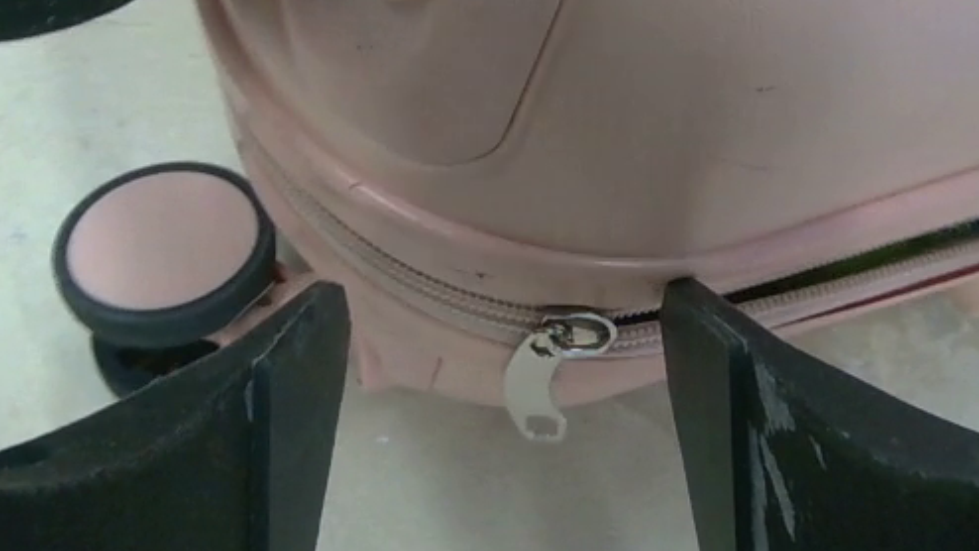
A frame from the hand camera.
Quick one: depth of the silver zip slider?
6.1in.
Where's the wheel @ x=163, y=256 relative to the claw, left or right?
Left.
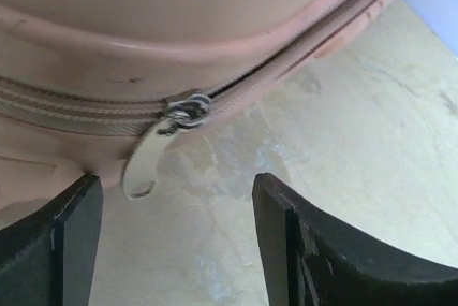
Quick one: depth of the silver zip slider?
4.4in.
